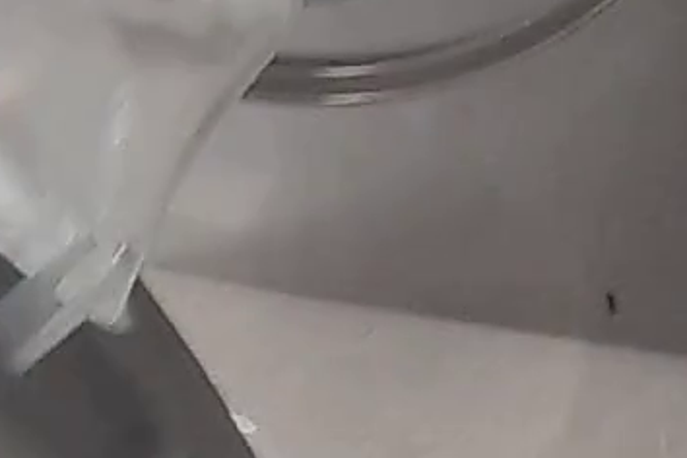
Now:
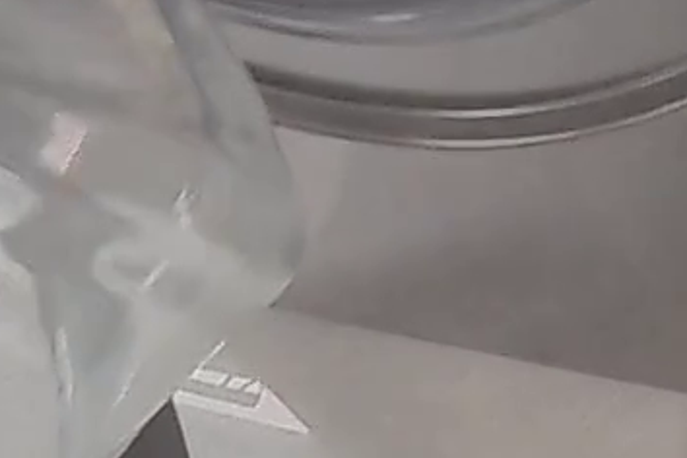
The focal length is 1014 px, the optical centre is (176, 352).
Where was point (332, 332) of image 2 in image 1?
[242, 295]
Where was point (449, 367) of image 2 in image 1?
[355, 326]
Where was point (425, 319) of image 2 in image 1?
[330, 279]
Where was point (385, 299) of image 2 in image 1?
[291, 261]
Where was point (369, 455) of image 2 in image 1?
[281, 411]
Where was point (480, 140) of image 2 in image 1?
[362, 96]
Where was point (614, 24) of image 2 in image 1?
out of view
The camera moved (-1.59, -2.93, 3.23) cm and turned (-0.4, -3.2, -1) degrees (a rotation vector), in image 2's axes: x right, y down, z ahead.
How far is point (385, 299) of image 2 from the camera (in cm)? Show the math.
Same point in image 1: (291, 261)
Lens distortion: small
Corrected for the turn = (291, 261) rotated by (0.4, 3.2, 1) degrees = (351, 256)
Disparity in y = 256 - 299 = -43 px
Pixels from centre = 256 - 352 = -96 px
Depth = (focal length * move down - pixels from centre * move ahead) / disparity = (1014 * (-2.93) - (-96) * 3.23) / (-43) = (-2971.02 - (-310.08)) / (-43) = -2660.94 / (-43) = 61.9 cm
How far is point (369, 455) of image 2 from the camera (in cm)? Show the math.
Same point in image 1: (281, 411)
Lens distortion: small
Corrected for the turn = (281, 411) rotated by (0.4, 3.2, 1) degrees = (338, 407)
Disparity in y = 407 - 455 = -48 px
Pixels from centre = 407 - 352 = 55 px
Depth = (focal length * move down - pixels from centre * move ahead) / disparity = (1014 * (-2.93) - 55 * 3.23) / (-48) = (-2971.02 - 177.65) / (-48) = -3148.67 / (-48) = 65.6 cm
